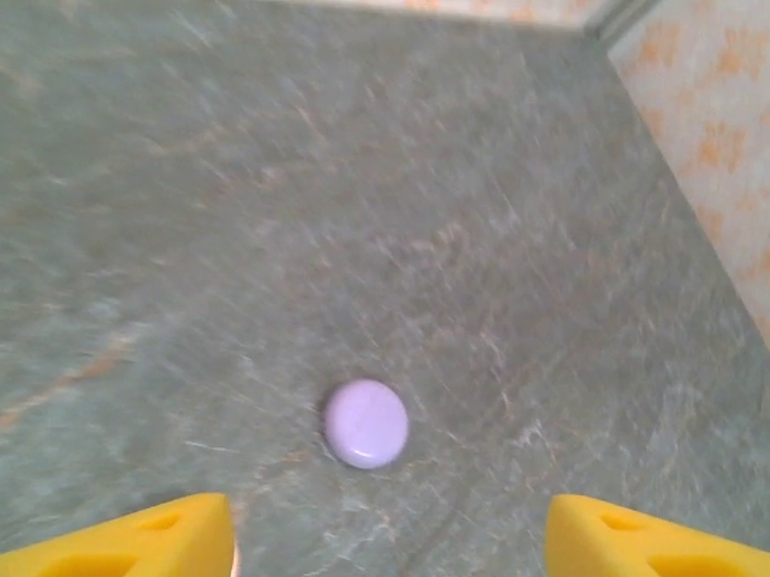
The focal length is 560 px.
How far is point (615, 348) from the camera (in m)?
0.453
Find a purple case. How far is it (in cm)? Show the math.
Pixel: (368, 422)
Endpoints: (365, 379), (365, 469)
Size in the image = 469 - 379 = 90 px
True size ≈ 4.9 cm
Depth = focal length × true size / size in the image = 560 × 4.9 / 90 = 30.5 cm
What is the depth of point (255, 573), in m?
0.268
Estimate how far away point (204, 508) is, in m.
0.085
